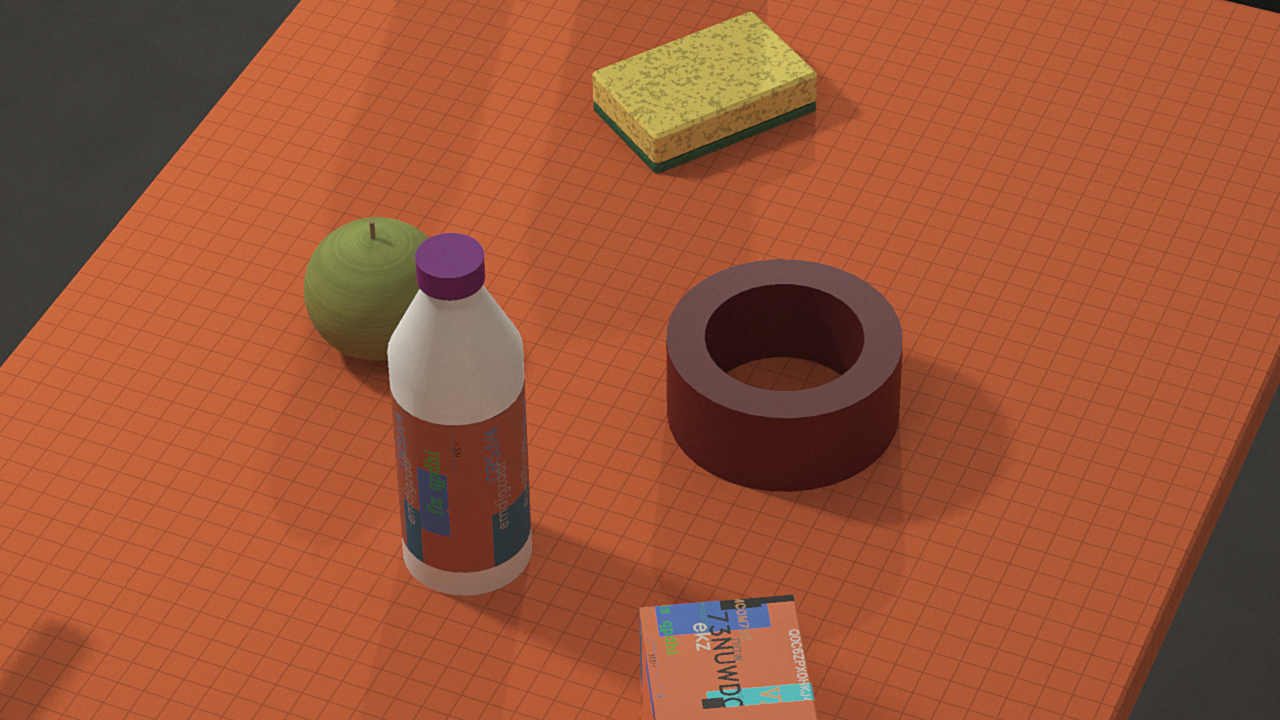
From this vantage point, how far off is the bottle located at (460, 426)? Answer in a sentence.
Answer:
That's 165 cm.
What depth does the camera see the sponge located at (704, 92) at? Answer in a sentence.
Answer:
The sponge located at (704, 92) sits about 195 cm away.
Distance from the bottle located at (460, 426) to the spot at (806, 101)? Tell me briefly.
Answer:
40 cm
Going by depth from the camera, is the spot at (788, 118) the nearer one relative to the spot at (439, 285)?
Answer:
no
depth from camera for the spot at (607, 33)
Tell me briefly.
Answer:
203 cm or so.
